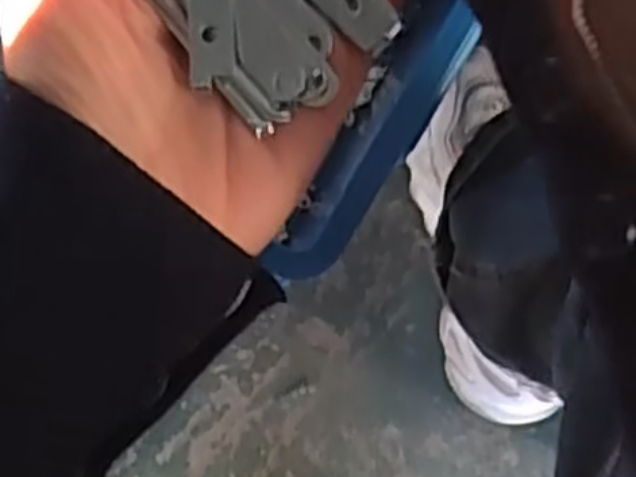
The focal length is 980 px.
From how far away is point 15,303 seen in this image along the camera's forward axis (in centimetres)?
21.0

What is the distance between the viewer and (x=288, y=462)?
69.4 centimetres

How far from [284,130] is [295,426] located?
1.658 feet

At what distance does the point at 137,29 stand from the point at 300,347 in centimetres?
50.6

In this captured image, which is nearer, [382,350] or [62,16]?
[62,16]

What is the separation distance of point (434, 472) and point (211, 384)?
17.1 centimetres

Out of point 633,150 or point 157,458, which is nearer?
point 633,150

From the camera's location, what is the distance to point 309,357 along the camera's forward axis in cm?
70.3

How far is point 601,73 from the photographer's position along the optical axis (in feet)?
0.659

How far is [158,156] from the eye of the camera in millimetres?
205

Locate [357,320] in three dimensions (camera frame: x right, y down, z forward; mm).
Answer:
(28, 60, 712)

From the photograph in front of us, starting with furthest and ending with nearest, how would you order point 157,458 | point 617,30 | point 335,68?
point 157,458 > point 335,68 > point 617,30

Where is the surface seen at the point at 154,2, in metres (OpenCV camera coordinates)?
(-0.038, -0.054, 0.222)

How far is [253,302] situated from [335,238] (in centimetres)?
26.1

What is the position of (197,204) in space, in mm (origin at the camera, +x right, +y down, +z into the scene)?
(-26, -7, 206)

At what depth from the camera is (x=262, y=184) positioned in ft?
0.701

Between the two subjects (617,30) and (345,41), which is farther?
(345,41)

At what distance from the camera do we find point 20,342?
0.696ft

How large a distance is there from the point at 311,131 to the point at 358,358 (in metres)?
0.503

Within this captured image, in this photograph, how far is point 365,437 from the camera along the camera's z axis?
70.3cm

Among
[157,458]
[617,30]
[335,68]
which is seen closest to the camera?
[617,30]

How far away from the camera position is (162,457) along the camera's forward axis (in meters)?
0.684
